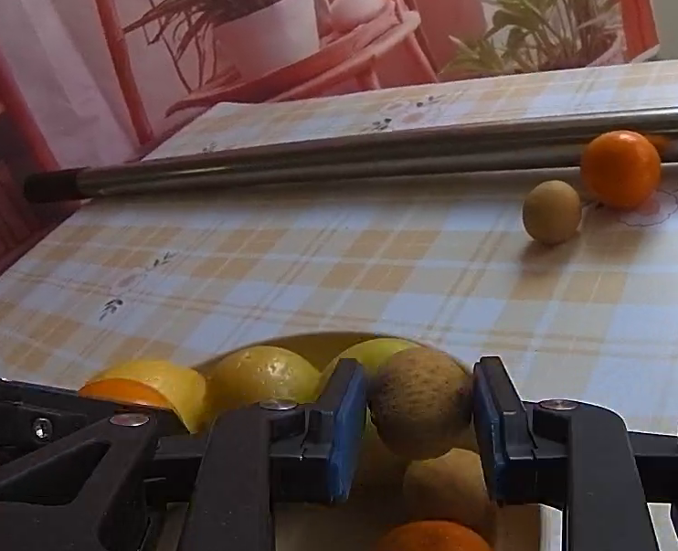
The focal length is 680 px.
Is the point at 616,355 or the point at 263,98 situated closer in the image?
the point at 616,355

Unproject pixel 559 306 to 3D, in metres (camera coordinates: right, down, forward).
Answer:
(0.088, 0.013, 0.265)

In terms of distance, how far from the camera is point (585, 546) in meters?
0.061

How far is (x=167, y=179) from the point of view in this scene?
53.6cm

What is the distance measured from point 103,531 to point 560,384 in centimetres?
19.3

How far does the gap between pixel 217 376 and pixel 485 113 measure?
0.292 metres

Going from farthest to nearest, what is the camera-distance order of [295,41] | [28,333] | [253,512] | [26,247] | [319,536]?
[295,41] → [26,247] → [28,333] → [319,536] → [253,512]

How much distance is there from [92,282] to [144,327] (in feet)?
0.344

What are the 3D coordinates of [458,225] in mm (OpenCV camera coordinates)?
(60, -25, 343)

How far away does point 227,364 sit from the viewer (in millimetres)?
237

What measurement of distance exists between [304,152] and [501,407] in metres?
0.346

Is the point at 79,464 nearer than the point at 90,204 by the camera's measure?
Yes

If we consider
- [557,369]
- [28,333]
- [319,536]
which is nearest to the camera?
[319,536]

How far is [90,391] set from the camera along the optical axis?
23.2cm

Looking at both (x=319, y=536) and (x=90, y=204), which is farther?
(x=90, y=204)

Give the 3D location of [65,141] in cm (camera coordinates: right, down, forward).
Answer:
(-33.5, -15.5, 76.9)

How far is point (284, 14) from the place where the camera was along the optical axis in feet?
2.719

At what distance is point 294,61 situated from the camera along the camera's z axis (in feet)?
2.808

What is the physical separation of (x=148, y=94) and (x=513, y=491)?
2.599 ft

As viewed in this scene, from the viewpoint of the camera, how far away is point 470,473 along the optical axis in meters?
0.183

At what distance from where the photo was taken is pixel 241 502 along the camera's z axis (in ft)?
0.245

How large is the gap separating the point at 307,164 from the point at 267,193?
0.043 m

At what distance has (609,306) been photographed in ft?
0.825
